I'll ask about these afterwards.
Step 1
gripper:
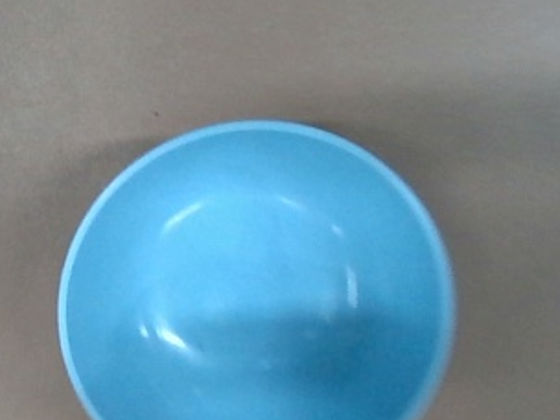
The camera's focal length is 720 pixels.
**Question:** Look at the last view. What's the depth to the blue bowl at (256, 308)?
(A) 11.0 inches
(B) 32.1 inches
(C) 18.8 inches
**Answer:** A

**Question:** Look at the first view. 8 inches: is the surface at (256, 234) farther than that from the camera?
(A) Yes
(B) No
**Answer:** A

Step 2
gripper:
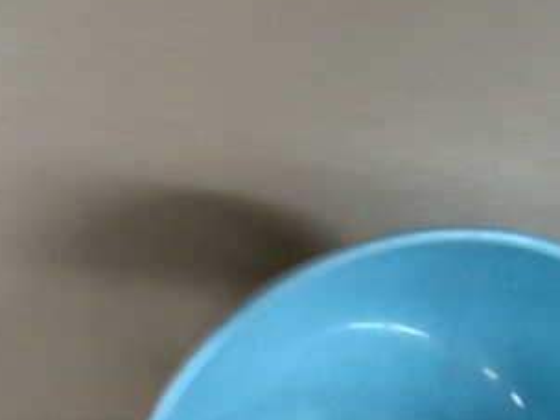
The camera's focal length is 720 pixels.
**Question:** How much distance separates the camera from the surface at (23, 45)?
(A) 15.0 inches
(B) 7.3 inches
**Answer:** B

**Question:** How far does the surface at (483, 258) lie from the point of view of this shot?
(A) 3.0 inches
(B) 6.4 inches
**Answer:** B

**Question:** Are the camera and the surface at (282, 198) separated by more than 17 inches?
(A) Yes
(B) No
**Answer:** B

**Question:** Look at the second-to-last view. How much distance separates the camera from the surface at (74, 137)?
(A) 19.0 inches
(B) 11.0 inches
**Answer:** B

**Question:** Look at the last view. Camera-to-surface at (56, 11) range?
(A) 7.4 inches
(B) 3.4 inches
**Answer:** A

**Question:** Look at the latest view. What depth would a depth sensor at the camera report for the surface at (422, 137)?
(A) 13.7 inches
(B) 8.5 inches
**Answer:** B

